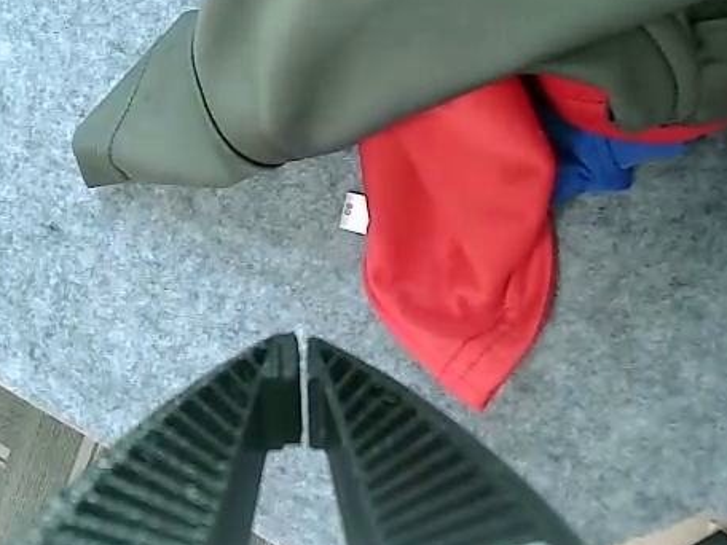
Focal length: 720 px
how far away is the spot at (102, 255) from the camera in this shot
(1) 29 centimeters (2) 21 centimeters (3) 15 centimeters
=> (1) 29 centimeters
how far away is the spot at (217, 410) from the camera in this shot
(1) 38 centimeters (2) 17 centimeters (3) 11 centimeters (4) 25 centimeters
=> (3) 11 centimeters
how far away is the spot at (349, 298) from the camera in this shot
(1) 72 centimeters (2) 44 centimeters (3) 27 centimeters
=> (3) 27 centimeters
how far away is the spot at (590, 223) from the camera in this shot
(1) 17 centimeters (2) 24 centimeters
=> (2) 24 centimeters
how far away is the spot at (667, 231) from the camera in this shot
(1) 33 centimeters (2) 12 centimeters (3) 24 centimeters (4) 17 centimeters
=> (3) 24 centimeters
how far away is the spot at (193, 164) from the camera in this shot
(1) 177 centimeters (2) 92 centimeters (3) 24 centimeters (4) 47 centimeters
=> (3) 24 centimeters
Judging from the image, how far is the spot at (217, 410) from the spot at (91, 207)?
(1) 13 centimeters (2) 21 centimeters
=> (2) 21 centimeters
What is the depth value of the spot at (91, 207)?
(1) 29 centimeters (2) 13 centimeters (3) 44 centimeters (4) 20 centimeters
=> (1) 29 centimeters
